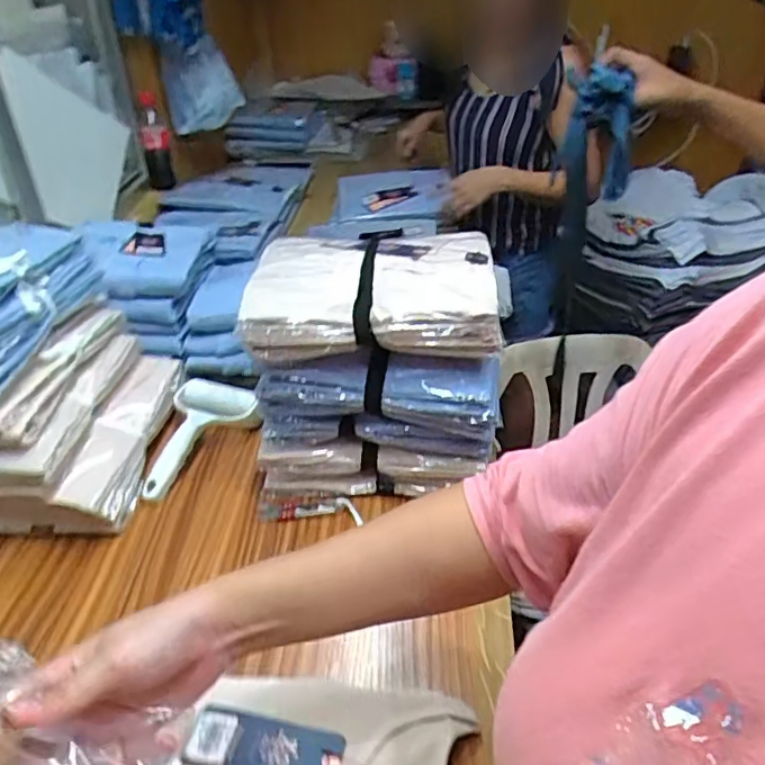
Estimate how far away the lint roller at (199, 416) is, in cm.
79.0
